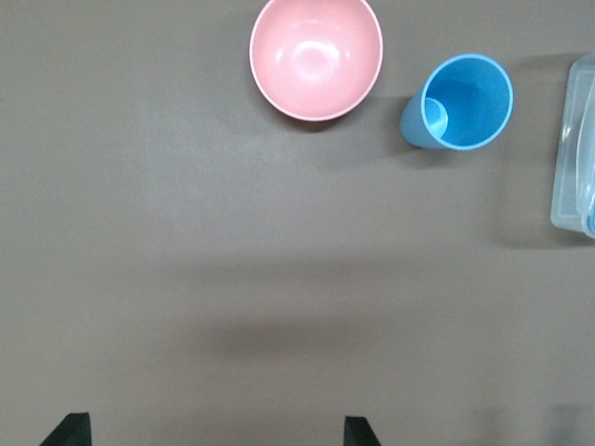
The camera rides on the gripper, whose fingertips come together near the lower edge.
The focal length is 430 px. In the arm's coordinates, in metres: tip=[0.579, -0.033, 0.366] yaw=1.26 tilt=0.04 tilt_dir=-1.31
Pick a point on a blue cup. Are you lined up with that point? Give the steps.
Blue cup: at (460, 110)
Where the gripper would land: (247, 276)
Error right in the image ≈ 0.232 m
Error up in the image ≈ 0.186 m
Image right, in the arm's axes = (cos(yaw), sin(yaw)) = (cos(1.26), sin(1.26)) = (0.306, 0.952)
Image up, in the arm's axes = (-sin(yaw), cos(yaw)) = (-0.952, 0.306)
Move = error right × image right + error up × image up = 0.232 × (0.306, 0.952) + 0.186 × (-0.952, 0.306) = (-0.106, 0.278) m
New position = tip + move = (0.579, -0.033) + (-0.106, 0.278) = (0.473, 0.245) m
Length of the move = √((-0.106)² + 0.278²) = 0.298 m
Lined up (within 0.02 m)? 0.298 ≥ 0.02, so no
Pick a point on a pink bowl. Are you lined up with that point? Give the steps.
Pink bowl: at (315, 49)
Where the gripper would land: (247, 276)
Error right in the image ≈ 0.077 m
Error up in the image ≈ 0.256 m
Image right, in the arm's axes = (cos(yaw), sin(yaw)) = (cos(1.26), sin(1.26)) = (0.306, 0.952)
Image up, in the arm's axes = (-sin(yaw), cos(yaw)) = (-0.952, 0.306)
Move = error right × image right + error up × image up = 0.077 × (0.306, 0.952) + 0.256 × (-0.952, 0.306) = (-0.220, 0.152) m
New position = tip + move = (0.579, -0.033) + (-0.220, 0.152) = (0.359, 0.119) m
Length of the move = √((-0.220)² + 0.152²) = 0.267 m
Lined up (within 0.02 m)? 0.267 ≥ 0.02, so no
